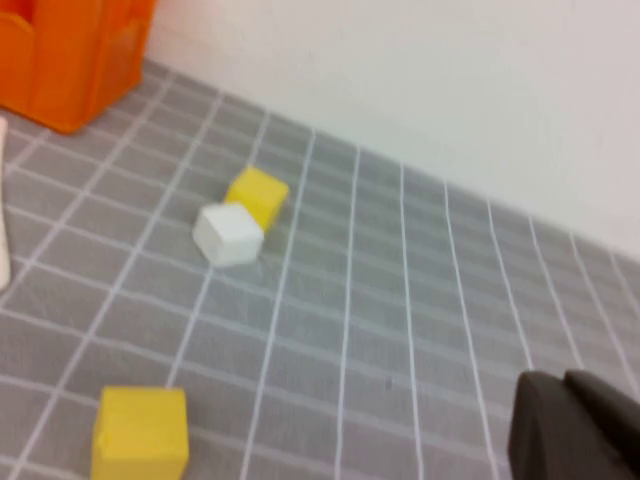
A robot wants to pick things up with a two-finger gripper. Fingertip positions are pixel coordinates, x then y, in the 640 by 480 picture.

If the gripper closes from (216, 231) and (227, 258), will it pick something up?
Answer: No

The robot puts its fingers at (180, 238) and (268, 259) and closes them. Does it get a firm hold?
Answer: Yes

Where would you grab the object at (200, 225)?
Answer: [[195, 209], [251, 284]]

